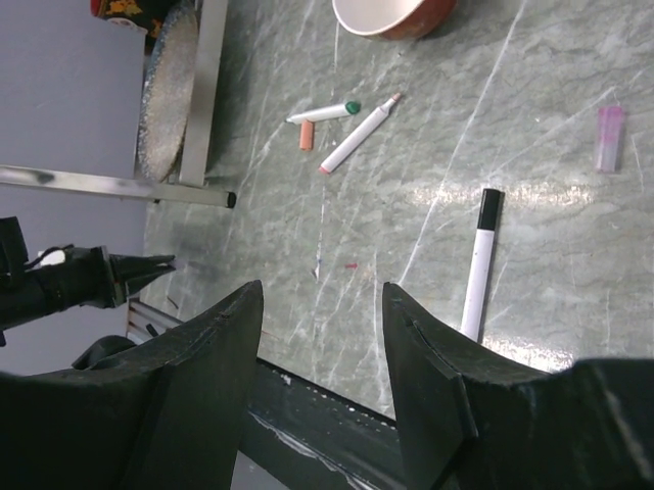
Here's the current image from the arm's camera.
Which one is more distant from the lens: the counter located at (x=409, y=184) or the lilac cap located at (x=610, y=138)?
Looks like the counter.

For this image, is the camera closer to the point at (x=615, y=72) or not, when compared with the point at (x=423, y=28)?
Yep.

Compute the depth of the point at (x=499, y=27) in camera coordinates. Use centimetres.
30 centimeters or so.

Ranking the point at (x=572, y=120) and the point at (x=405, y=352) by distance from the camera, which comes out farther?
the point at (x=572, y=120)

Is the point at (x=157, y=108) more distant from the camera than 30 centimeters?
Yep.

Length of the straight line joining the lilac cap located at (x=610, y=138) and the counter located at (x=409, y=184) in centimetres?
Around 15 centimeters.

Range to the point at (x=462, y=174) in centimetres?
Maybe 32 centimeters.

